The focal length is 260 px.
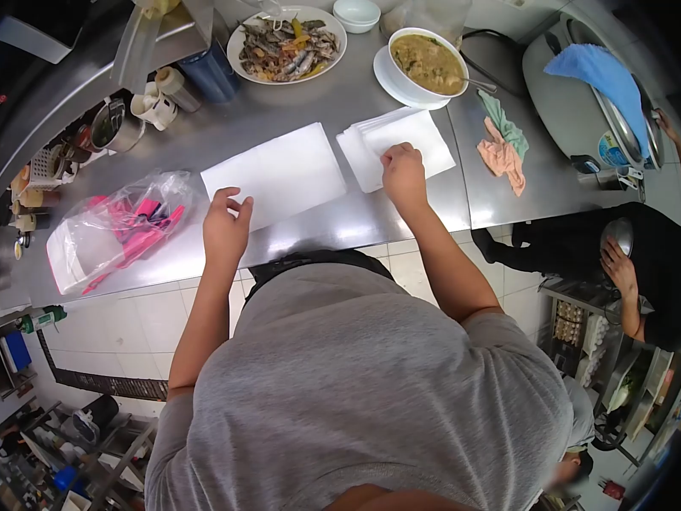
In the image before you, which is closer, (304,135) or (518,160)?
(304,135)

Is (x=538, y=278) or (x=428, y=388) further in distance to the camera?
(x=538, y=278)

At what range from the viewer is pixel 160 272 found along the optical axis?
1.580 feet

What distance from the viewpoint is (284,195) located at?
0.467 metres

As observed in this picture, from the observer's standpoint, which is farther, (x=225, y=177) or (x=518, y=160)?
(x=518, y=160)

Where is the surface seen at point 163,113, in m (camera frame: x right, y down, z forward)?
(-0.348, -0.293, 0.378)

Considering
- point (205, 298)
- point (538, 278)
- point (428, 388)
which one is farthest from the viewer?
point (538, 278)

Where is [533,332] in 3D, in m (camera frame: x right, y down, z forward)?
(1.555, 0.594, 1.595)

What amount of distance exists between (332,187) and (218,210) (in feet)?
0.722

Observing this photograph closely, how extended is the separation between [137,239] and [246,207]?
10.63 inches

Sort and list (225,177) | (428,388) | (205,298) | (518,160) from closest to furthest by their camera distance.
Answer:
(428,388) < (205,298) < (225,177) < (518,160)

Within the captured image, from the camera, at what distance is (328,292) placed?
302 millimetres

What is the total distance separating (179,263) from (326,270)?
0.367 m

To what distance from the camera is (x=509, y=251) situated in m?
1.370

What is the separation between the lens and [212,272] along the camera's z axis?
33.6 centimetres

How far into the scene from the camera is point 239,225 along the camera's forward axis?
35.3 cm

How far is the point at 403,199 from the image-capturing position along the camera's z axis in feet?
1.252

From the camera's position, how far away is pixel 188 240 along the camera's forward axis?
505mm

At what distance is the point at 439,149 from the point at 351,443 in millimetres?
501

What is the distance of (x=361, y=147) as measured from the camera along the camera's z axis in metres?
0.461

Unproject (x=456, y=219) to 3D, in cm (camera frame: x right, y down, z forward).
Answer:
(25.8, -8.0, 53.8)

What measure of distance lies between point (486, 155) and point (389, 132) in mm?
266

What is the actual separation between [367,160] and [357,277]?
0.241 metres
